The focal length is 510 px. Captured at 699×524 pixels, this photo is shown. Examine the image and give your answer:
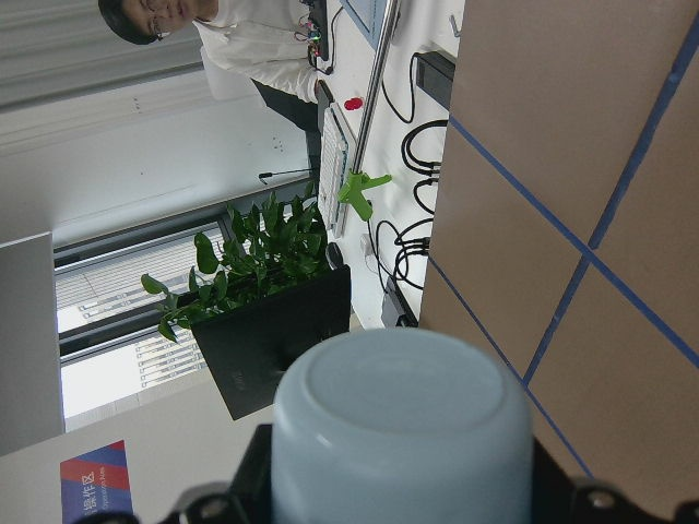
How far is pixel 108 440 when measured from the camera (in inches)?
97.81

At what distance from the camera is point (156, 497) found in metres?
2.292

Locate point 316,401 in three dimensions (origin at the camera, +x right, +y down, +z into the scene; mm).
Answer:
(-7, 29, 104)

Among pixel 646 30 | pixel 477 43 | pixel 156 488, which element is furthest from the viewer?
pixel 156 488

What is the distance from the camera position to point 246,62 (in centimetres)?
151.1

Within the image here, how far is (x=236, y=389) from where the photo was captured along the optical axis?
112.8cm

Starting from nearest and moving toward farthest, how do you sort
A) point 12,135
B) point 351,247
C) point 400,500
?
1. point 400,500
2. point 351,247
3. point 12,135

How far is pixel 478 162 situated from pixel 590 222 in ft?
0.535

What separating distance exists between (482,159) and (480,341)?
0.876ft

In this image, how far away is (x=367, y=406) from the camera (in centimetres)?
10.3

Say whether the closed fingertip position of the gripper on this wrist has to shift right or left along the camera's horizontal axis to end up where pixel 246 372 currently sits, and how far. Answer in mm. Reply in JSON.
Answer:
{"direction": "left", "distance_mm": 238}

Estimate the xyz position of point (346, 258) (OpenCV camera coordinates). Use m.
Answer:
(-0.015, -0.012, 1.519)

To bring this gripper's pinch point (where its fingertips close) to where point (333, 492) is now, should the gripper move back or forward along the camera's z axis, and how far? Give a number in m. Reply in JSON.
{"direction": "back", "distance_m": 0.066}

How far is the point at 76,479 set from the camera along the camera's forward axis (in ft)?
7.719

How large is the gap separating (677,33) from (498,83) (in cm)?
18.8

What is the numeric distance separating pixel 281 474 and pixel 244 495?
1.3cm

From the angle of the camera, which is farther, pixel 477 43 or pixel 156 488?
pixel 156 488

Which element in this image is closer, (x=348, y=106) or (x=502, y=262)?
(x=502, y=262)

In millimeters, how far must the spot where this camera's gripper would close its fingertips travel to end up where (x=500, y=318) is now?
500

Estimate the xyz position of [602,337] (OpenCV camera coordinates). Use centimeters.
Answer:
(23.2, 7.0, 46.9)

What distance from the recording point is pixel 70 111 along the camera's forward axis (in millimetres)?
3182

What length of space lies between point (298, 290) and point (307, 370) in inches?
33.34

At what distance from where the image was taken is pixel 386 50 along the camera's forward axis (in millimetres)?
737

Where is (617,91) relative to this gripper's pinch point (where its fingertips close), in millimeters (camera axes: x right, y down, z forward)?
(181, -182, 208)

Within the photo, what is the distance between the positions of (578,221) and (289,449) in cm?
41.3

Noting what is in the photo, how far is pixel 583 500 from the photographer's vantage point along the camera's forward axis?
106 millimetres
